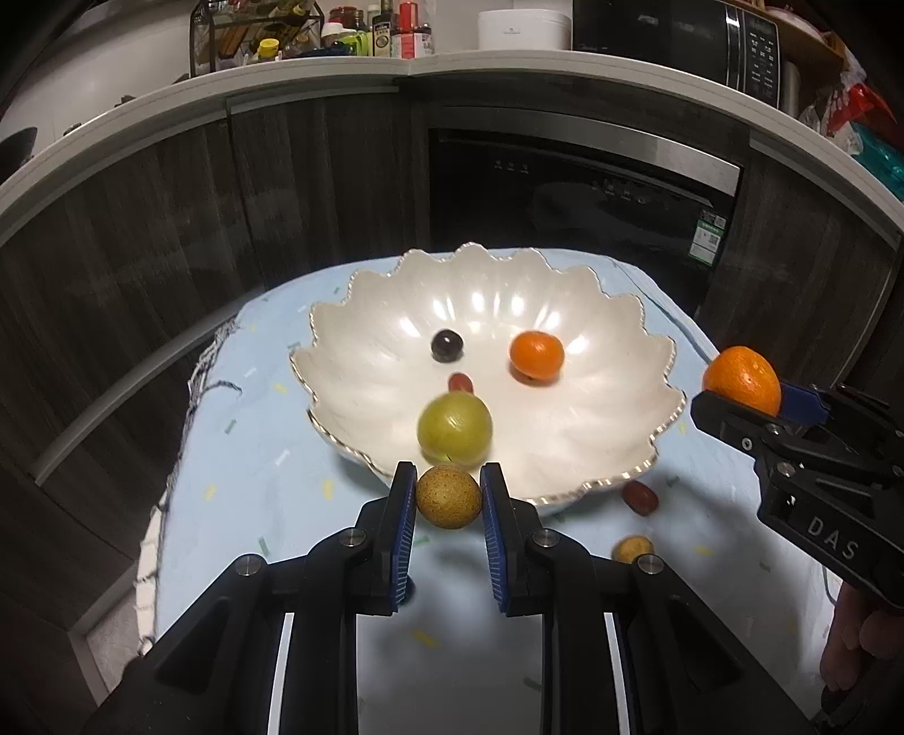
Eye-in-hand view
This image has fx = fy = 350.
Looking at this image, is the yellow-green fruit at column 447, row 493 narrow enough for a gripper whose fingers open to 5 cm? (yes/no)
yes

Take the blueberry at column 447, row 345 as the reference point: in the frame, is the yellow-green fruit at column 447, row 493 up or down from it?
down

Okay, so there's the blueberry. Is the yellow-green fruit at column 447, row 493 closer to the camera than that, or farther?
closer

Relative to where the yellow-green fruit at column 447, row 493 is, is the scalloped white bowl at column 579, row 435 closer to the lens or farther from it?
farther

